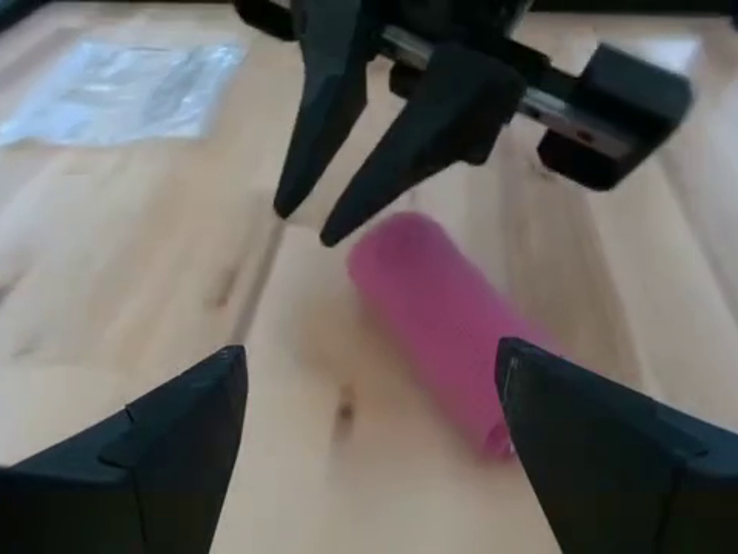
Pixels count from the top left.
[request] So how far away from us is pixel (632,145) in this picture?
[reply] Pixel (632,145) has a depth from the camera of 0.173 metres.
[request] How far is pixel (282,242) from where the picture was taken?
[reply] Relative to the camera, pixel (282,242) sits at a depth of 0.273 metres.
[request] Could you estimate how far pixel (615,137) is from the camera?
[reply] In camera coordinates, pixel (615,137) has a depth of 0.174 metres.
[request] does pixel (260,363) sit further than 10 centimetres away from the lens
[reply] Yep.
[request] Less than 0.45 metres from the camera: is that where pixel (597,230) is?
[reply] Yep.
